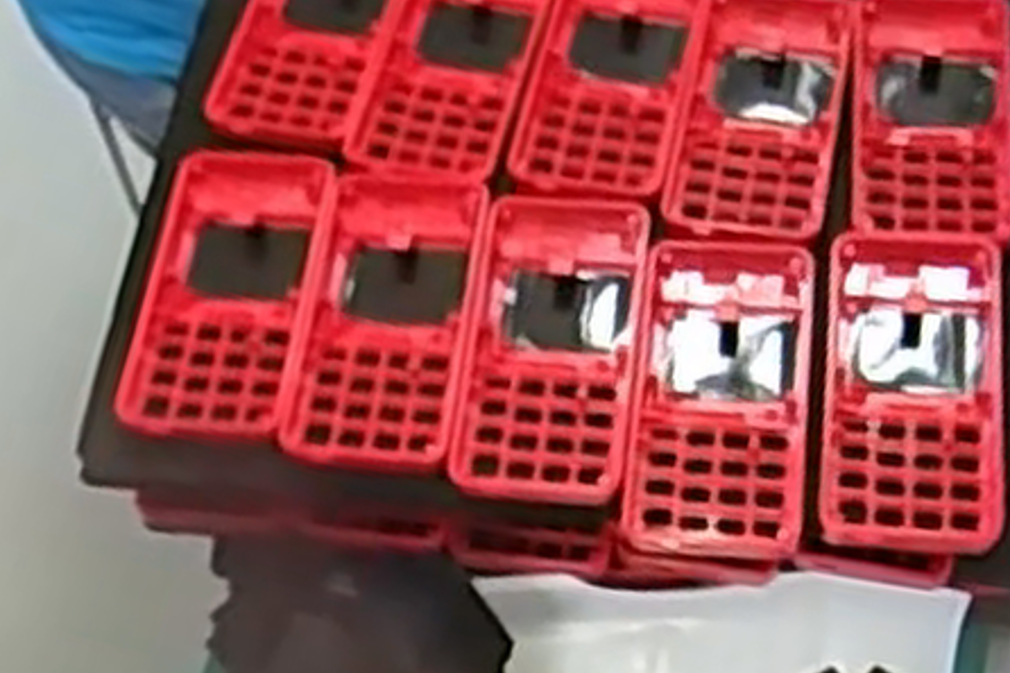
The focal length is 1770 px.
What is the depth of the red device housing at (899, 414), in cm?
64.9
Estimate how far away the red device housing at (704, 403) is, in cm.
64.4
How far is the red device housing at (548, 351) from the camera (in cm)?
65.2
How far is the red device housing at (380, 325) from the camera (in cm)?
65.9
